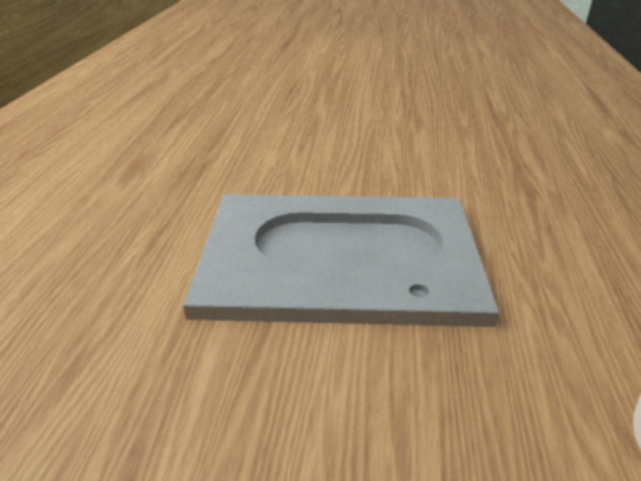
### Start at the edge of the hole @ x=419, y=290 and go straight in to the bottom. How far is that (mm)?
4 mm

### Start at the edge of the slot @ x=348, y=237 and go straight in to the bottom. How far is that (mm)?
7 mm

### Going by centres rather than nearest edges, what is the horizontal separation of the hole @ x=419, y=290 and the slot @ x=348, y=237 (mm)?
57 mm

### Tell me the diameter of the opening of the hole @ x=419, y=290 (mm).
10 mm

